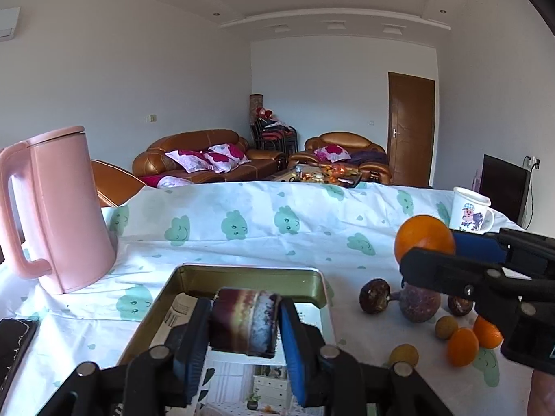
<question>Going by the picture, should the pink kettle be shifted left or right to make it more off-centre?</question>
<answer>left</answer>
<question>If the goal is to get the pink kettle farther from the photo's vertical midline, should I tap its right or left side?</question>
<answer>right</answer>
